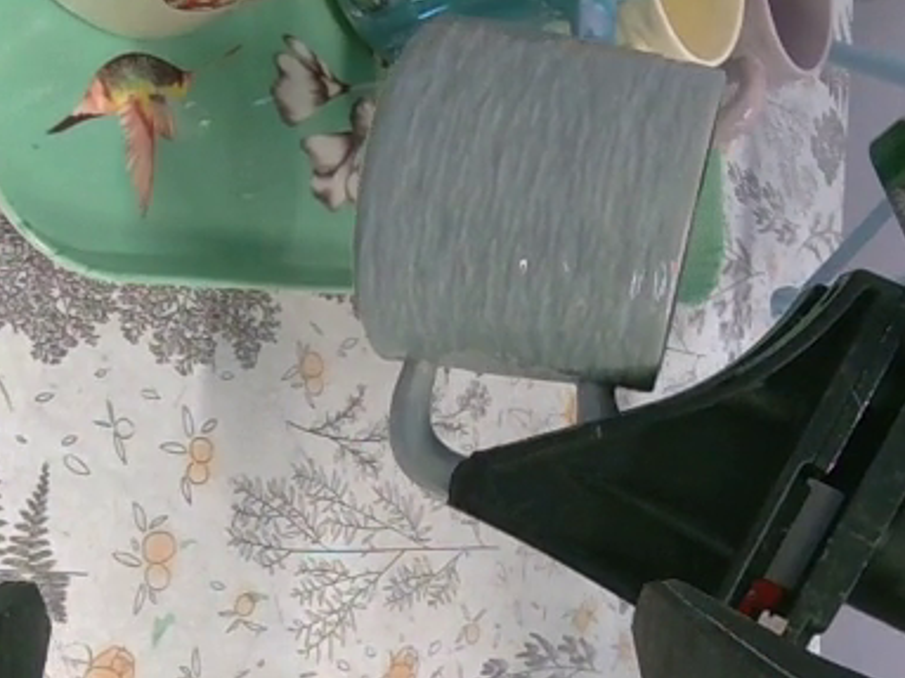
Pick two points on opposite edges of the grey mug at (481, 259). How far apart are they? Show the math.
Physical size ≈ 8.1 cm
Opposite edges: (359, 231), (674, 304)
Size in pixels = sqrt((674 - 359)^2 + (304 - 231)^2) = 323 px
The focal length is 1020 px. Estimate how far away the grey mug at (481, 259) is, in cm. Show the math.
Distance = focal length * physical size / size in pixels = 1020 * 8.1 / 323 = 25.6 cm
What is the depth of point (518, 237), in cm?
25.2
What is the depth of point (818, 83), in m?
0.734
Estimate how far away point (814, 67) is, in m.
0.506
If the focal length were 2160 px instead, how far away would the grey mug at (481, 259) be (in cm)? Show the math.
Distance = focal length * physical size / size in pixels = 2160 * 8.1 / 323 = 54.2 cm
